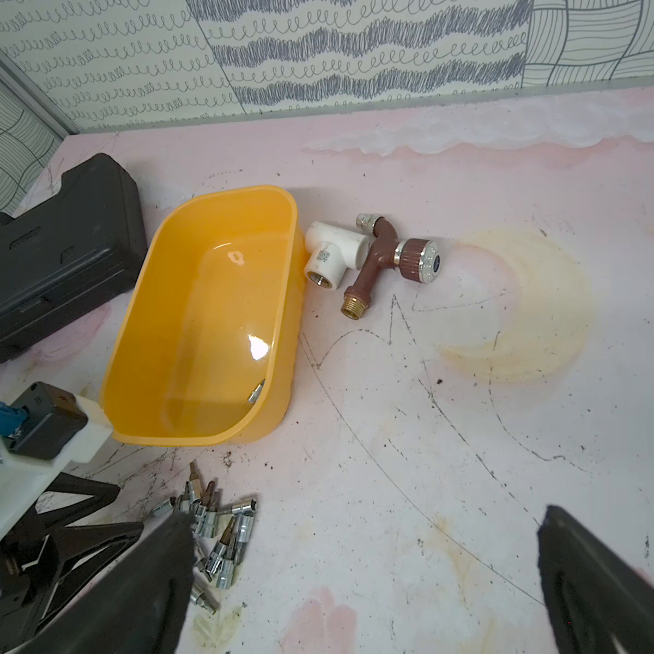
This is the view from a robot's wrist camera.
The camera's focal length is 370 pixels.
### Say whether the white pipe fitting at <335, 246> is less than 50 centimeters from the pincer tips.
yes

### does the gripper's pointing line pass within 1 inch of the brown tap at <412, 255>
no

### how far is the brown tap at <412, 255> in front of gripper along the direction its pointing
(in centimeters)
approx. 26.4 centimeters

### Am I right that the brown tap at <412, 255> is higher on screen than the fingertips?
yes

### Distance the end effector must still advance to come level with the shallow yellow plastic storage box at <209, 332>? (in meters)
approx. 0.285 meters

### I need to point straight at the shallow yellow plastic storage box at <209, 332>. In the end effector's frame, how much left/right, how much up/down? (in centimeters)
16.8 centimeters to the left, 10.1 centimeters down

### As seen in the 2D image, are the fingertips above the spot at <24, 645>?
yes

